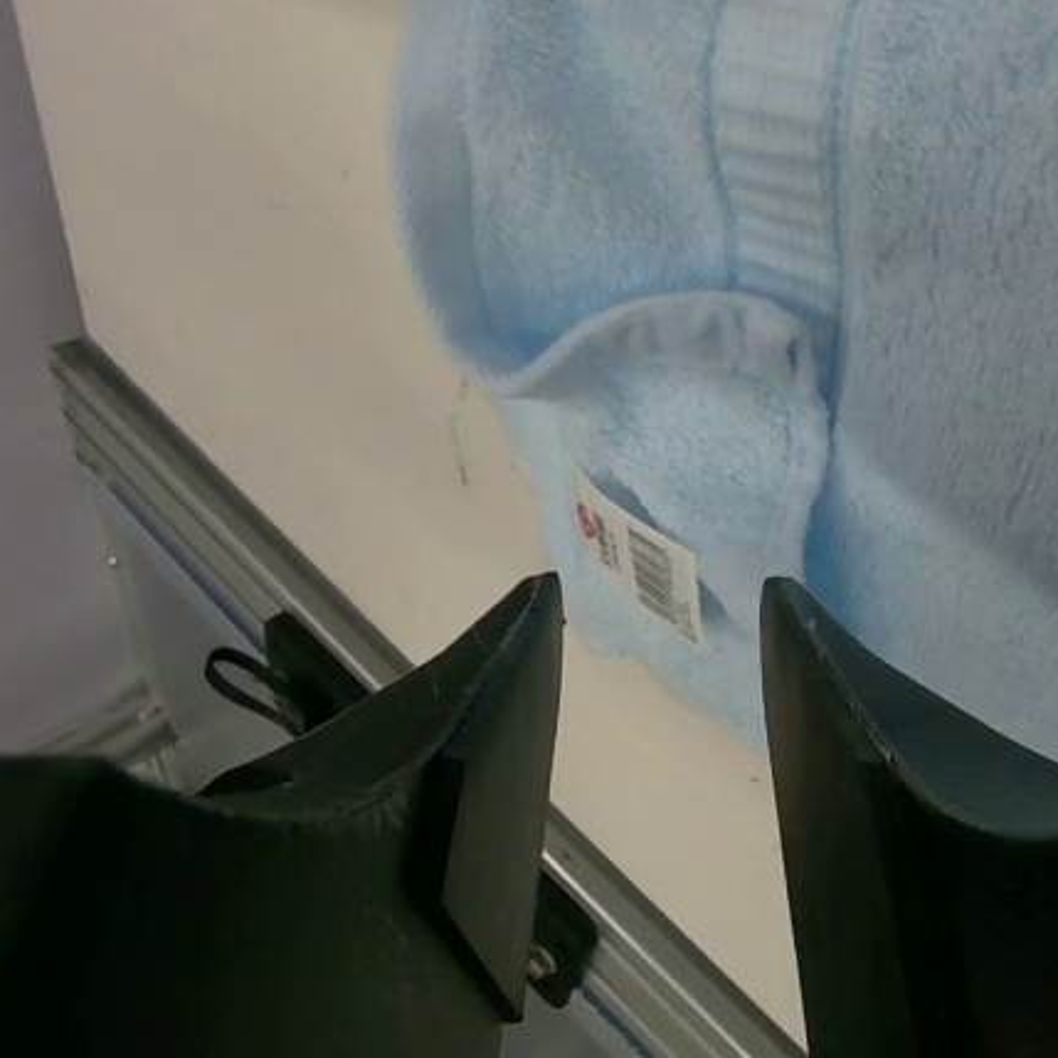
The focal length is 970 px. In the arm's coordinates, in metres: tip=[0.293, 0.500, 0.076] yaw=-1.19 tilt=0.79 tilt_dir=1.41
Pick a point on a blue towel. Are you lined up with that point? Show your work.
Blue towel: pixel (948, 245)
Where the gripper would land, going straight down: (843, 475)
Error right in the picture ≈ 0.016 m
Error up in the picture ≈ 0.048 m
Picture right, in the arm's axes = (cos(yaw), sin(yaw)) = (cos(-1.19), sin(-1.19)) = (0.372, -0.928)
Picture up, in the arm's axes = (-sin(yaw), cos(yaw)) = (0.928, 0.372)
Move = error right × picture right + error up × picture up = 0.016 × (0.372, -0.928) + 0.048 × (0.928, 0.372) = (0.050, 0.003) m
Goal = tip + move = (0.293, 0.500) + (0.050, 0.003) = (0.343, 0.503) m
Length of the move = √(0.050² + 0.003²) = 0.050 m
Lined up (within 0.02 m)? 0.050 ≥ 0.02, so no
